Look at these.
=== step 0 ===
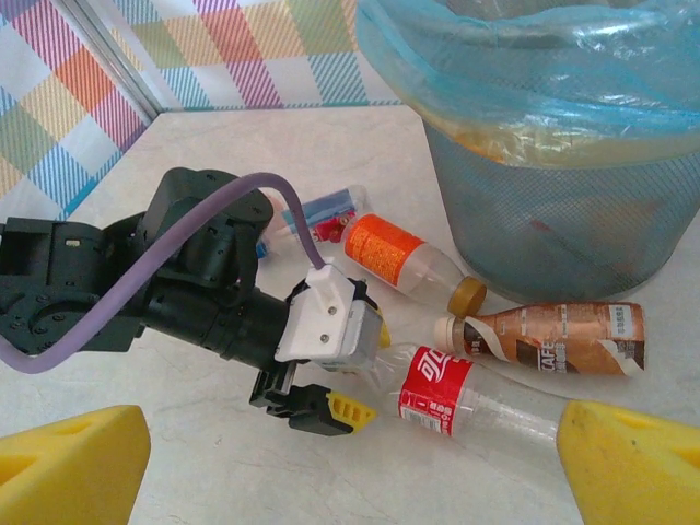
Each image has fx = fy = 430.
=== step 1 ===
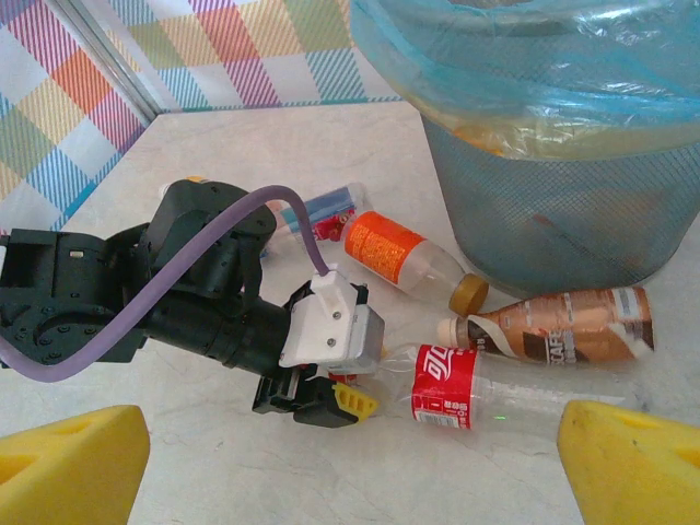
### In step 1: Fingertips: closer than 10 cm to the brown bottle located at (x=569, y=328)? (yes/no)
No

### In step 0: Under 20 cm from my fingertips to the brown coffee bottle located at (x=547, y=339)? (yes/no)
No

